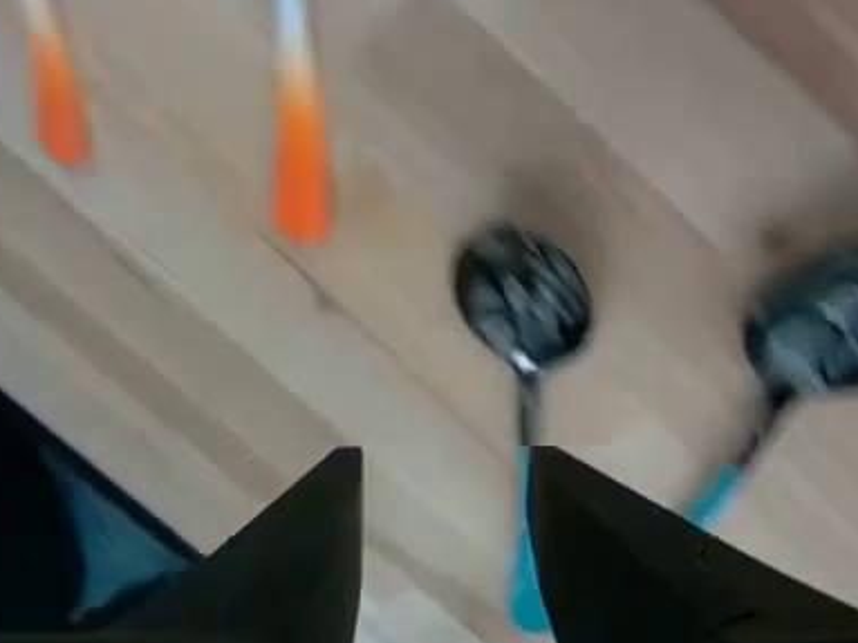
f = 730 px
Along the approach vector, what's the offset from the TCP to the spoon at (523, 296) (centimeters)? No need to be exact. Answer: Looks like 7 cm.
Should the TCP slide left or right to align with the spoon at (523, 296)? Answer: From what I can see, right.
